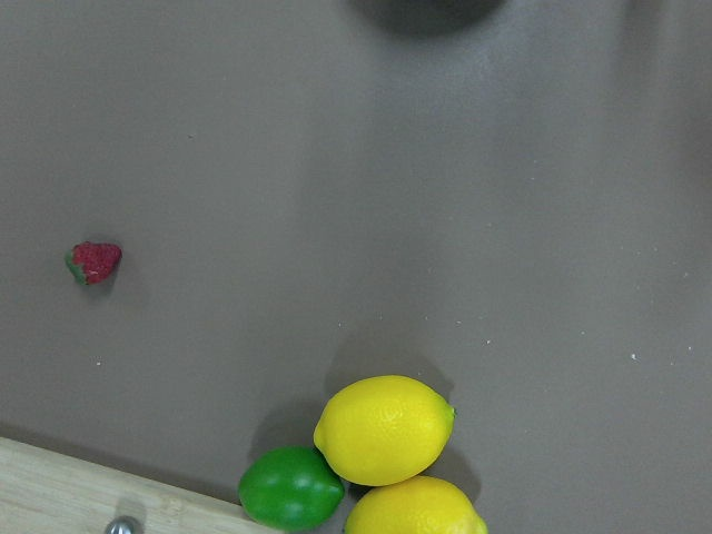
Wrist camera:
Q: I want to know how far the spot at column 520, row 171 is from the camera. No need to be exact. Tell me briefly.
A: Depth: 367mm.
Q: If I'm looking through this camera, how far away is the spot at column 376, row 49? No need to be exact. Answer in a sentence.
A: It's about 381mm away.
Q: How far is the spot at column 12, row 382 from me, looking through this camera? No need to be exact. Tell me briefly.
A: Maybe 409mm.
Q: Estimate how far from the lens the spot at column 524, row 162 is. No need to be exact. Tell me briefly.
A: Around 367mm.
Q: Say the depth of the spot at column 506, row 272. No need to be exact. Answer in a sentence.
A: That's 366mm.
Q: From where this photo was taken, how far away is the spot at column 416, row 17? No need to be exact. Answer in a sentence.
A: That's 378mm.
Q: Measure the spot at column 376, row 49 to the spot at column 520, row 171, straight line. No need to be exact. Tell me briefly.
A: About 139mm apart.
